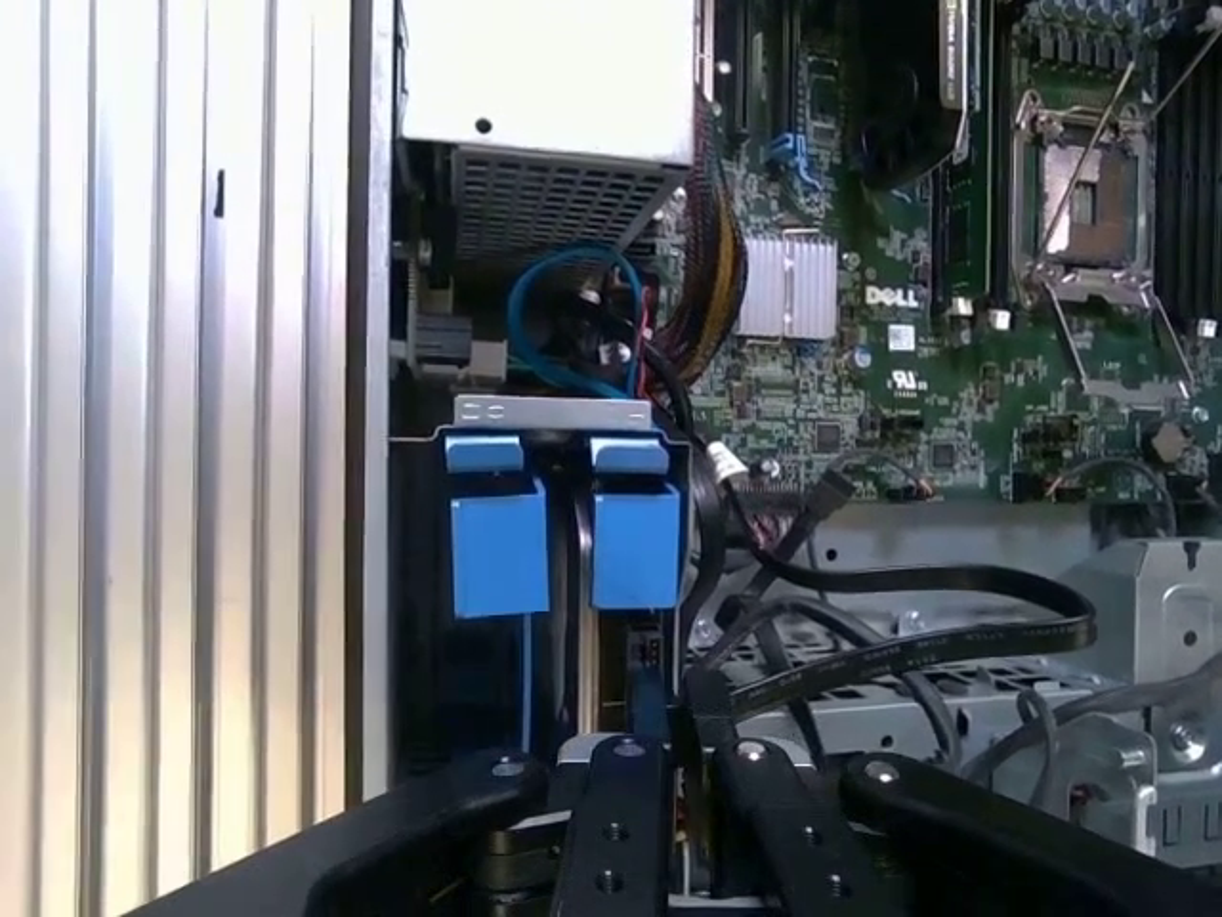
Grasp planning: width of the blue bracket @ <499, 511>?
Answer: 2.1 cm
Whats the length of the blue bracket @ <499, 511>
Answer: 3.9 cm
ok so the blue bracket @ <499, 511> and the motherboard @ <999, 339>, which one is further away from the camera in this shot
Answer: the motherboard
